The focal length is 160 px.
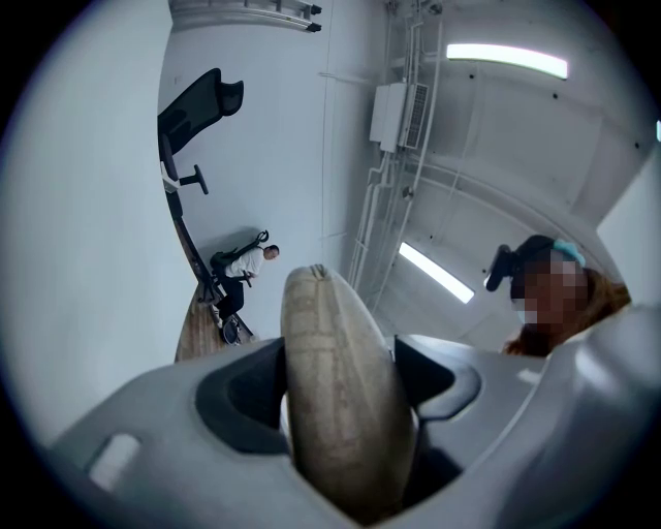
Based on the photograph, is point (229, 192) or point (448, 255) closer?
point (229, 192)

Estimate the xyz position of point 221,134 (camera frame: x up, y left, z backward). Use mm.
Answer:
(1357, 1241, -1150)

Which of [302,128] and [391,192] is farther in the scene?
[391,192]

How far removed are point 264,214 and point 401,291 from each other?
3.267 m

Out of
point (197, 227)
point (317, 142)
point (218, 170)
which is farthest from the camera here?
point (317, 142)

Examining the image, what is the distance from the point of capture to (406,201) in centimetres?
252.6

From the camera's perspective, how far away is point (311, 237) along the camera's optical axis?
2640 mm

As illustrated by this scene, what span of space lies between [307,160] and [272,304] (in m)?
2.666

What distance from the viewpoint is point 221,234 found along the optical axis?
69.16 inches

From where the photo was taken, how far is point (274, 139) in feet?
4.902

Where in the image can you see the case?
(342,404)

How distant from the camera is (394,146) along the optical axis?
168.9 cm

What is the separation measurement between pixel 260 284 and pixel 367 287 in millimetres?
2650

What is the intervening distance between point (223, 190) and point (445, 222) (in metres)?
3.130

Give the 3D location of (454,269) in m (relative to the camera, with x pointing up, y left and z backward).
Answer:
(-0.127, -1.953, -2.243)

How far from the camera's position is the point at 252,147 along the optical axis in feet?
4.646

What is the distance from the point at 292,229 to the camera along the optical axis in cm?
235.7

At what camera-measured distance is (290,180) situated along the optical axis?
1.911 meters
